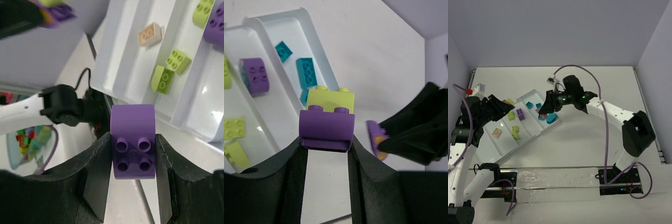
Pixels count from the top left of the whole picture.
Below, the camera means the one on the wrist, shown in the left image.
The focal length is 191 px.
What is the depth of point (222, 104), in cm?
29.3
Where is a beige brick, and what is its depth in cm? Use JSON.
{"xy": [150, 34], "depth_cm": 39.3}
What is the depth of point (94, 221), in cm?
9.1
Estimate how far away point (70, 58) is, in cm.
70.6
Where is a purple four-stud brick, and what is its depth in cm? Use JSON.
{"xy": [133, 136], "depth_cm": 13.8}
